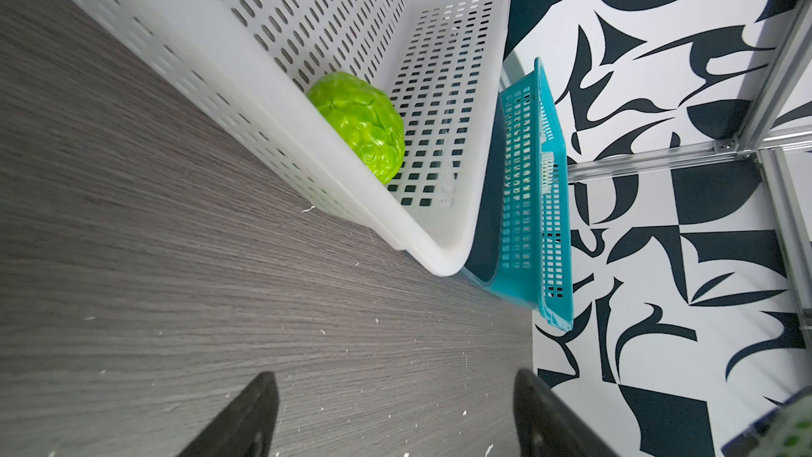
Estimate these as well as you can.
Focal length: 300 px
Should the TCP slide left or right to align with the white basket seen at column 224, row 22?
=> left
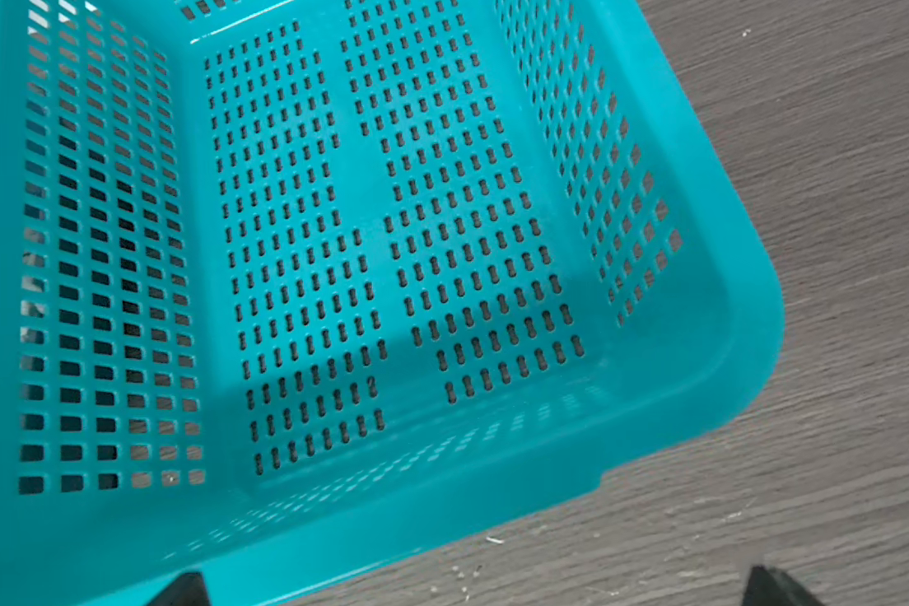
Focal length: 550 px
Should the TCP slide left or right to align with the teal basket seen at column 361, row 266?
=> left
